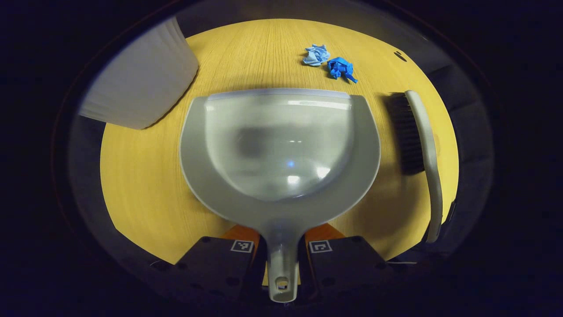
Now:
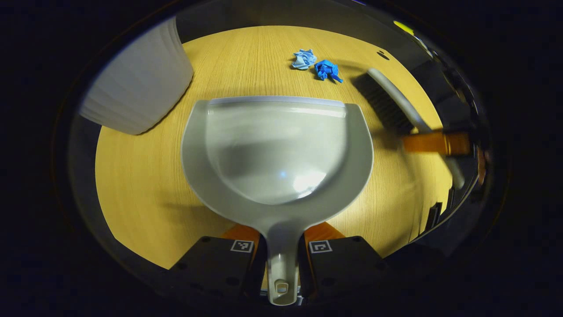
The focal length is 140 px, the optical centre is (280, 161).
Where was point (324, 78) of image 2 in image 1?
[337, 77]
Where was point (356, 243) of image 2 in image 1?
on the gripper
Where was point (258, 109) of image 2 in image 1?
[262, 109]
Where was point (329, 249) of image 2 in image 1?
on the gripper
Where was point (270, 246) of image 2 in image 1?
on the gripper
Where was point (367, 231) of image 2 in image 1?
hidden
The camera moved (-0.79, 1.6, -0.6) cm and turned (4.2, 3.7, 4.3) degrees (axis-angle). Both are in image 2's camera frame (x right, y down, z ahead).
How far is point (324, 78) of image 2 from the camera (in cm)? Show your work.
Match in image 1: (337, 77)
Lens distortion: too large to triangulate
Depth ≈ 18.2 cm
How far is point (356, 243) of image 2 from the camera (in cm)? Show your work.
Match in image 1: it moves with the camera, so can't triangulate
Depth ≈ 6.5 cm
